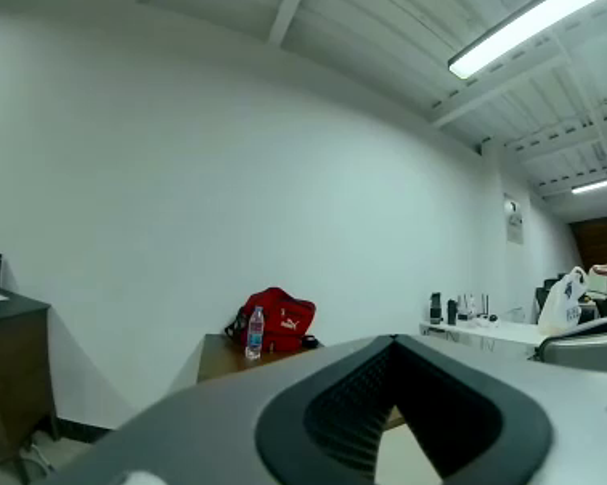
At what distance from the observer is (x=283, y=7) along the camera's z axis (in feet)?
4.047

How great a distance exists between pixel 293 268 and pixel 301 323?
1.155 ft

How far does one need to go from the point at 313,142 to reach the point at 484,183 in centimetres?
209.6

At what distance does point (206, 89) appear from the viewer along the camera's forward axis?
1394 mm

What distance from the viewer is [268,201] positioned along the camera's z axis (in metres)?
1.472

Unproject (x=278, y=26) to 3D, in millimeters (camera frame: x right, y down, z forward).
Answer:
(-282, -1480, 1392)

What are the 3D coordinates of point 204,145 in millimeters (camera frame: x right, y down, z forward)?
(-590, -540, 1379)

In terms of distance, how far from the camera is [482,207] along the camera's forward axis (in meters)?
2.207

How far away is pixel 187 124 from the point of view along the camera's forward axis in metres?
1.351

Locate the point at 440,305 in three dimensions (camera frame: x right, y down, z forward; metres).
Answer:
(1.134, 0.573, 1.816)

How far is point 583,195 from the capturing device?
7.586ft

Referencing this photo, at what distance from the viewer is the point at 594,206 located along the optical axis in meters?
2.403

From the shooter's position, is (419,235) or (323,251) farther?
(419,235)

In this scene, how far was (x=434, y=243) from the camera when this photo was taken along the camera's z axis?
1.872 metres

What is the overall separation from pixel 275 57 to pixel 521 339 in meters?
2.512

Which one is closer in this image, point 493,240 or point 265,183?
point 265,183

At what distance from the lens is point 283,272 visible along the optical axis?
146.2 centimetres

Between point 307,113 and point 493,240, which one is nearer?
point 307,113

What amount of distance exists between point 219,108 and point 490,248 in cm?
274.2

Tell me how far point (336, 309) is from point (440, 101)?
2166mm

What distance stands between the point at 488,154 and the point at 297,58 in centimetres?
237.3
